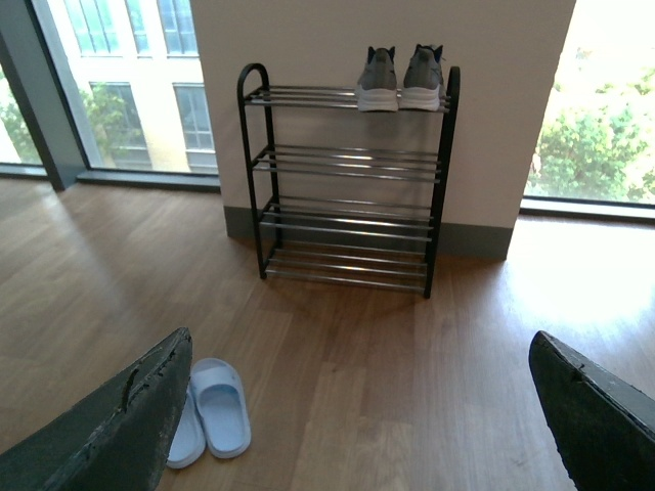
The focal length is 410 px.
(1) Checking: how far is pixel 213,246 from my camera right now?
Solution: 134.7 cm
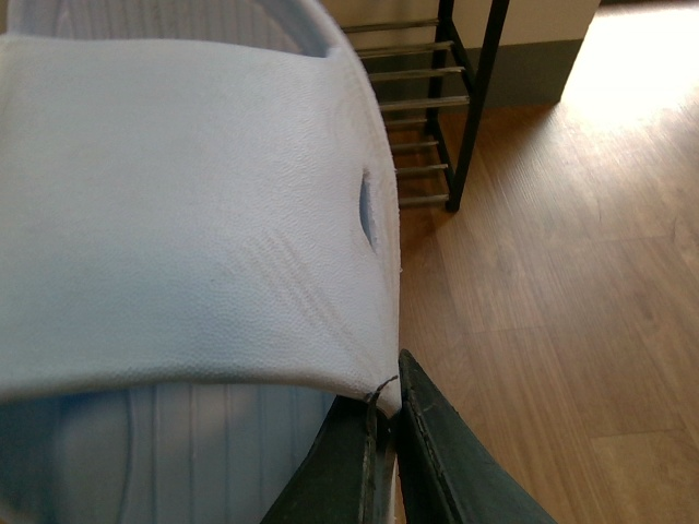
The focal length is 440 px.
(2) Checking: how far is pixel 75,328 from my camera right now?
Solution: 6.2 cm
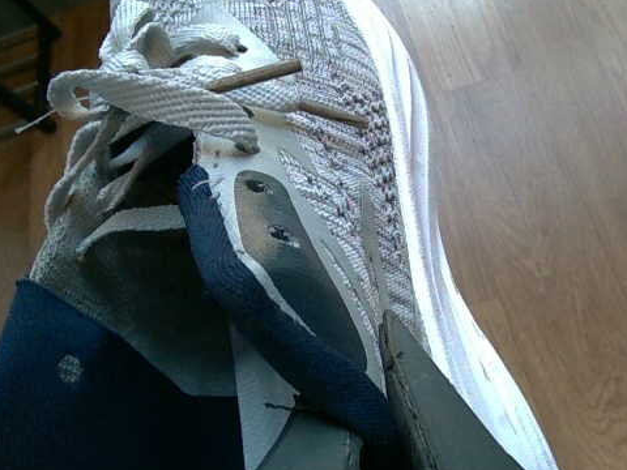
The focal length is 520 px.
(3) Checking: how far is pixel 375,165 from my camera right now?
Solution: 13.8 cm
